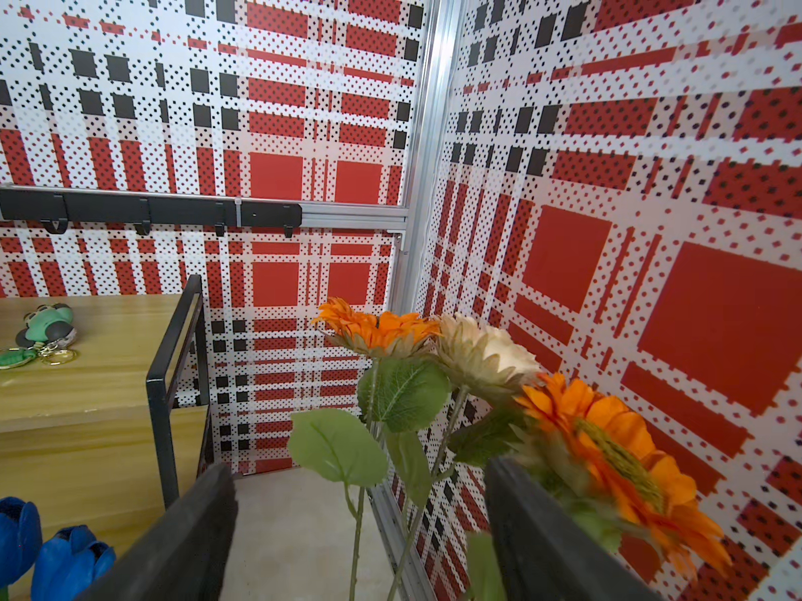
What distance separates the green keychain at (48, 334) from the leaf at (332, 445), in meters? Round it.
0.27 meters

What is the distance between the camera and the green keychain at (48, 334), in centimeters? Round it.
30 centimeters

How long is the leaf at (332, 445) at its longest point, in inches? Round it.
3 inches

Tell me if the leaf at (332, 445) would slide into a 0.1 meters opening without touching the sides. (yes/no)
Yes

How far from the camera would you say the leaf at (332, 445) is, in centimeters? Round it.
25 centimeters

